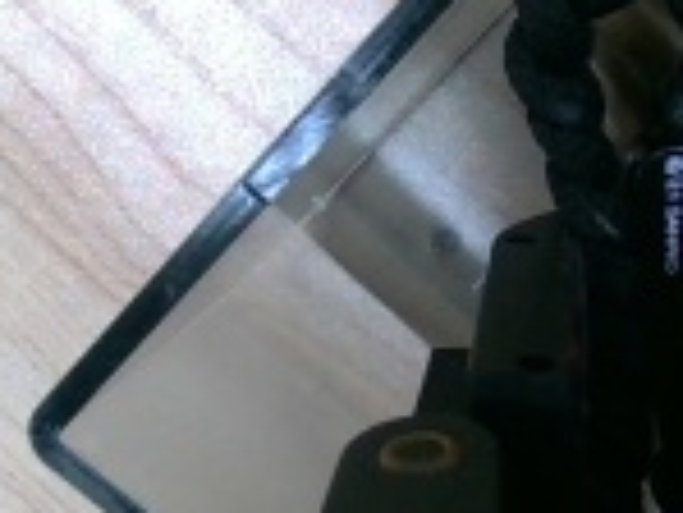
**Estimate the distance between the camera and the spot at pixel <396, 107>.**
10.7 centimetres

**Distance from camera to the spot at pixel <61, 222>: does it exceed 6 centimetres? (Y/N)**
Y

**Guess how far the spot at pixel <268, 492> is from the lens.**
12.7 centimetres

